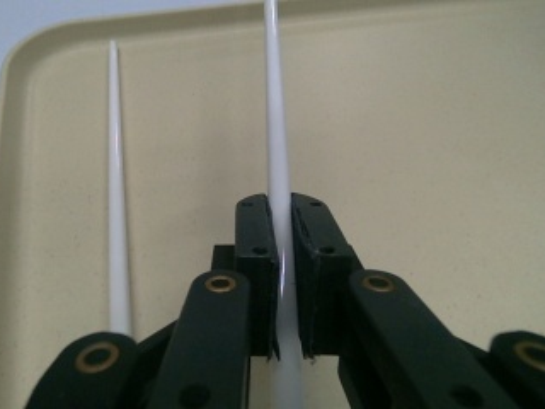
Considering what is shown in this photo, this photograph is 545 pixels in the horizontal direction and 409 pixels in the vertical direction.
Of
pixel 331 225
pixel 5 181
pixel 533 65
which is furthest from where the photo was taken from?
pixel 533 65

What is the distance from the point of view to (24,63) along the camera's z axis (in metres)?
0.163

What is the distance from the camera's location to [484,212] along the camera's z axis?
154mm

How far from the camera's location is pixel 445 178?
162 millimetres

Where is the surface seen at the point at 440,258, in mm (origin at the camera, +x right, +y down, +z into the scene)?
(60, 19, 139)

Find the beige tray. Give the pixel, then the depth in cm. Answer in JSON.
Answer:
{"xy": [458, 154], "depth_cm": 17.1}

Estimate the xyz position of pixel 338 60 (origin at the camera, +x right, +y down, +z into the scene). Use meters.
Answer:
(0.034, -0.077, 0.201)

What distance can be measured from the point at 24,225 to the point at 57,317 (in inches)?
1.49

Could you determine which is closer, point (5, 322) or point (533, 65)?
point (5, 322)

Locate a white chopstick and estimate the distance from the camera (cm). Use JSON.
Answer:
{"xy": [273, 120], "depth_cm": 13.3}

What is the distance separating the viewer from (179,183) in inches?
5.61

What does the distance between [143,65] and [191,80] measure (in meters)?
0.027

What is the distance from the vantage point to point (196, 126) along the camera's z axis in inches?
6.32

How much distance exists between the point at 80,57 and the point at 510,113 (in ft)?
0.707

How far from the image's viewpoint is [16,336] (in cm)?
10.2

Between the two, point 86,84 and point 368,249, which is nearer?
point 368,249

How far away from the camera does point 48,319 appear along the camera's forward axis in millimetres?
107

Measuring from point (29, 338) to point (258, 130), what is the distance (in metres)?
0.115

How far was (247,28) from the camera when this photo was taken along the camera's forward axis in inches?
8.12
